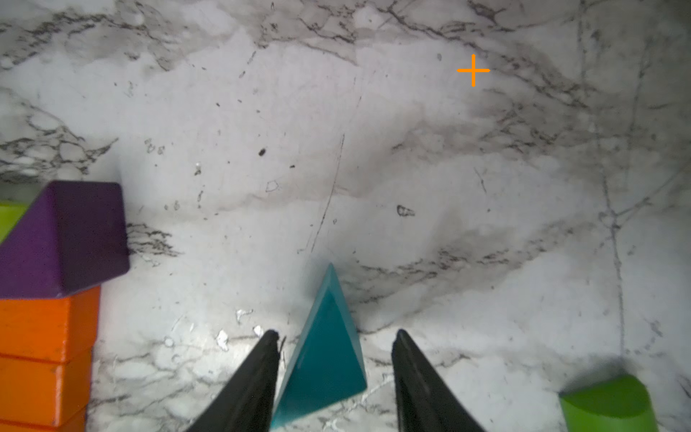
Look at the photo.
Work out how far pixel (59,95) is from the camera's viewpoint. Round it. 11cm
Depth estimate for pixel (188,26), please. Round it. 11cm
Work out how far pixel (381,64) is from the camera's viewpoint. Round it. 11cm
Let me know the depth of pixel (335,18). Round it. 11cm
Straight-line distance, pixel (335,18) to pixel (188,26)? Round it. 7cm
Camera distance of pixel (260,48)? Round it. 11cm
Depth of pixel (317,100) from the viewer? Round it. 11cm
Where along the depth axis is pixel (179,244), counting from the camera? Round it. 12cm
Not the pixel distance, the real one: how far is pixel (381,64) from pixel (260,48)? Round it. 6cm
